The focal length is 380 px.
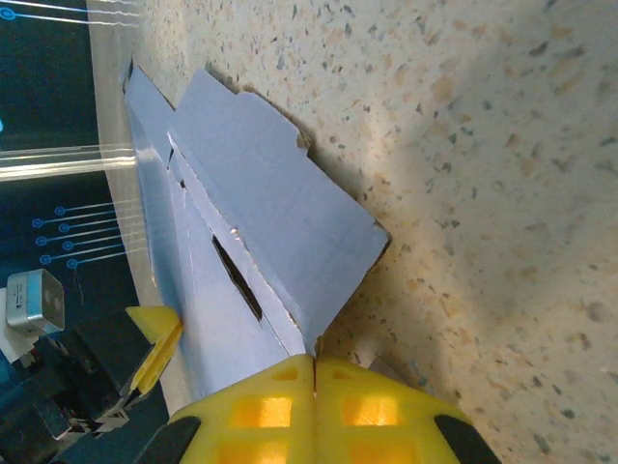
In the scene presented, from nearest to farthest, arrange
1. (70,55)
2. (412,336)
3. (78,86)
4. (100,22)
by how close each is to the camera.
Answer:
(412,336)
(100,22)
(70,55)
(78,86)

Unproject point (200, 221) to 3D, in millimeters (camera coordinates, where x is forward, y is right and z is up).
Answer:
(201, -58, 7)

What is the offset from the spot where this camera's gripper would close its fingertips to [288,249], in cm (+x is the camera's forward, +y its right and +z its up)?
(1.4, -0.8, 3.1)

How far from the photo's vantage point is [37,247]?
687 mm

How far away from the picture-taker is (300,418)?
0.063 metres

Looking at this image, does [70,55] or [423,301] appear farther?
[70,55]

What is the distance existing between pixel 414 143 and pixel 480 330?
0.123 ft

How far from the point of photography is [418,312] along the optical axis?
0.083 meters

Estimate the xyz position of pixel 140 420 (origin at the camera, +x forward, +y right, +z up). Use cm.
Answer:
(66.3, -30.1, -32.7)

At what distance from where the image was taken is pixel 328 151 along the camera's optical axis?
99mm

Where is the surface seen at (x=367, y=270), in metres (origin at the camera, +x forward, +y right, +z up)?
(0.088, 0.013, -0.008)

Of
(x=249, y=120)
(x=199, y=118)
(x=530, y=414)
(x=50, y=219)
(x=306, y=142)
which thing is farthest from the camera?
(x=50, y=219)

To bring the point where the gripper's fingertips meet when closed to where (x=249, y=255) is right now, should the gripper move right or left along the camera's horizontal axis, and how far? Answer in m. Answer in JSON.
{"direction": "left", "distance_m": 0.021}

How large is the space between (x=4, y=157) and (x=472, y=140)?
0.870 m

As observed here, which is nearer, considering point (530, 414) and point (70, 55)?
point (530, 414)

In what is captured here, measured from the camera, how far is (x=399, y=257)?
3.32 inches

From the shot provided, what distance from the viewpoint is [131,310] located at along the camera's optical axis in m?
0.287

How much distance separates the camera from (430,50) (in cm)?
6.7

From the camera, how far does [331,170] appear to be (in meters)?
0.100

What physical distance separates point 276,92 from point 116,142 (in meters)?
0.442

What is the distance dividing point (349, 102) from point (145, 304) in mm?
586

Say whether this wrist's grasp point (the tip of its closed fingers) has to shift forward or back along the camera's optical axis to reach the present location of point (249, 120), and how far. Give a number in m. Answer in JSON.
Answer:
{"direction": "forward", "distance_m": 0.035}

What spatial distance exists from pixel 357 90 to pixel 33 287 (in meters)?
0.308

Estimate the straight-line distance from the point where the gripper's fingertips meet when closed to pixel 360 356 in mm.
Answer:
18

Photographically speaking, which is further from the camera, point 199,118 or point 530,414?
point 199,118

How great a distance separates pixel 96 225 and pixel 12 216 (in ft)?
0.449

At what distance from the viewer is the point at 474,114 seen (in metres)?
0.062
